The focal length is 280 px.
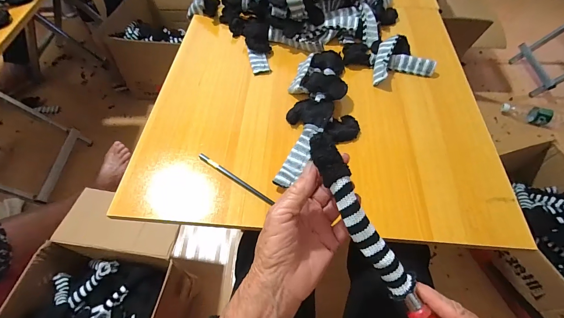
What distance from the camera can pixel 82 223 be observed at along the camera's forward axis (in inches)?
25.89

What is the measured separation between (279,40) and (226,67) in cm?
13.4

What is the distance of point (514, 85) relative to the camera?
1301mm

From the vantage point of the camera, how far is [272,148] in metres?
0.468

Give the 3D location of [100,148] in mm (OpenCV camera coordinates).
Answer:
(-722, -41, 1126)

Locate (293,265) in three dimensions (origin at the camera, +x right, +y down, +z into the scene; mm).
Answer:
(10, 96, 254)

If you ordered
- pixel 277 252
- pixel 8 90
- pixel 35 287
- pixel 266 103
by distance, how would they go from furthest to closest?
1. pixel 8 90
2. pixel 35 287
3. pixel 266 103
4. pixel 277 252

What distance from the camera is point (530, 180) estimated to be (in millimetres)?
919

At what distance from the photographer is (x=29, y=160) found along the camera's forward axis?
1.153 meters

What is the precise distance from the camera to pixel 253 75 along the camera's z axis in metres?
0.565

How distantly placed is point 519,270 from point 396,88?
591mm

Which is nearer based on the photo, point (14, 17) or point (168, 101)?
point (168, 101)

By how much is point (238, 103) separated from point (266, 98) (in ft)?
0.175

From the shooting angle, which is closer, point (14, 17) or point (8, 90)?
point (14, 17)

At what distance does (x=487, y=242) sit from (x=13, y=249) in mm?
970

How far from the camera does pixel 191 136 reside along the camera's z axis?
0.478 meters

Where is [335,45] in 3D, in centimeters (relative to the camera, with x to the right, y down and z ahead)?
(11.9, -24.9, 62.3)

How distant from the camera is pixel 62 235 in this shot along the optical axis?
24.62 inches

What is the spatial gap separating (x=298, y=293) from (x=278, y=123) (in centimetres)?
30.5

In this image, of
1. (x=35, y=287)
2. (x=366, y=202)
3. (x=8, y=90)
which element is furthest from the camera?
(x=8, y=90)

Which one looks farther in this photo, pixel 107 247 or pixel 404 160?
pixel 107 247

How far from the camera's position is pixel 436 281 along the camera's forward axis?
838mm

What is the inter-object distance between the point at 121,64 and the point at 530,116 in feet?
5.417
